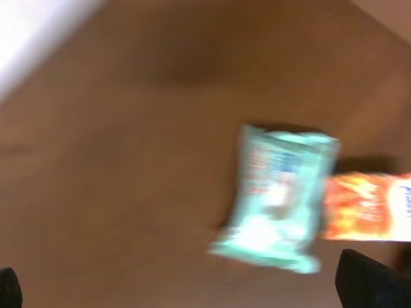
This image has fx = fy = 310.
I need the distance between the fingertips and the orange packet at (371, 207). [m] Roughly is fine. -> About 0.26 m.
